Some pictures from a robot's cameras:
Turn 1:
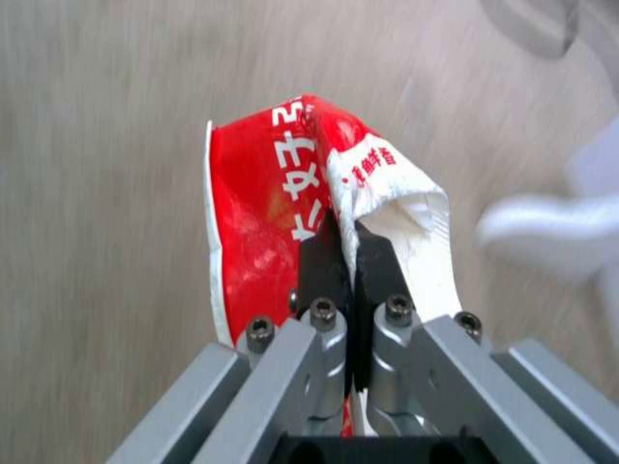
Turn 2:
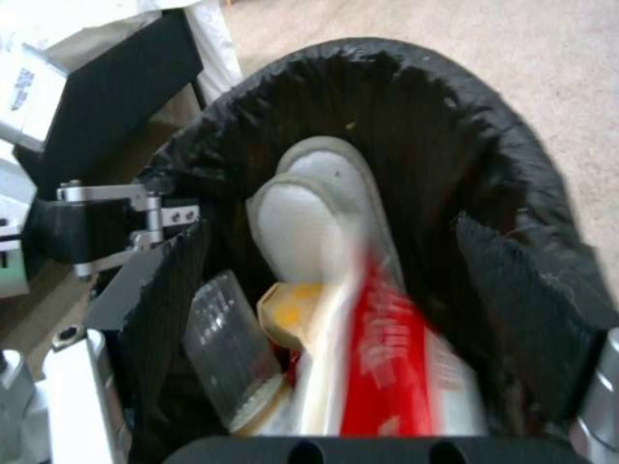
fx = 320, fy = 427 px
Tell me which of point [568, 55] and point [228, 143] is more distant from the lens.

point [568, 55]

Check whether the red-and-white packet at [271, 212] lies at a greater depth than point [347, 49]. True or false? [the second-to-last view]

False.

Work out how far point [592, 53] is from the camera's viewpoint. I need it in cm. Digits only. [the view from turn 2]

80

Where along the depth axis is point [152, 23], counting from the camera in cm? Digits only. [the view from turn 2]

79

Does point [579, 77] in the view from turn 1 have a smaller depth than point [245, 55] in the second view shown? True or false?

True.

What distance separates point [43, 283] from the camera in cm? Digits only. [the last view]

84

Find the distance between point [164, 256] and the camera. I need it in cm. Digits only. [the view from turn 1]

25

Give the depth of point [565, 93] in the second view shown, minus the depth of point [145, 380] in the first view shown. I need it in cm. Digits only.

53

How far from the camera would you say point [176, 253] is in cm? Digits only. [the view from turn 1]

25

